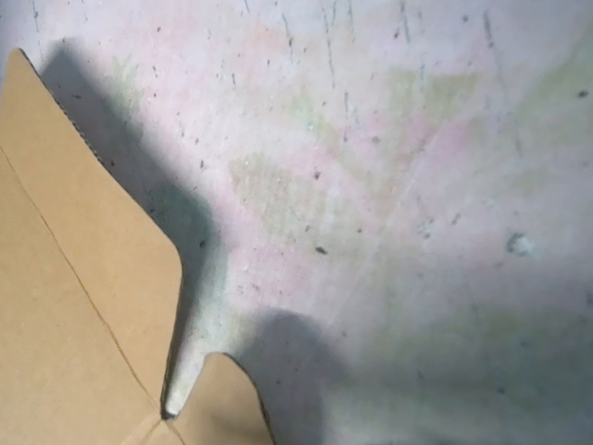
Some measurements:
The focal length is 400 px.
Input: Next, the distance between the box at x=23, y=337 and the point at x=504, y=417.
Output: 6.4 inches.
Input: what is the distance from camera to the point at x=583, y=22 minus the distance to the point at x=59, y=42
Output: -2.5 inches.
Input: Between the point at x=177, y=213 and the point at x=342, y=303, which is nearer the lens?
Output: The point at x=342, y=303.
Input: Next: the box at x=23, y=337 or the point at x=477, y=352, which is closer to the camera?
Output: The point at x=477, y=352.
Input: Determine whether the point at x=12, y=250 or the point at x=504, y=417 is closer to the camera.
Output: The point at x=504, y=417.
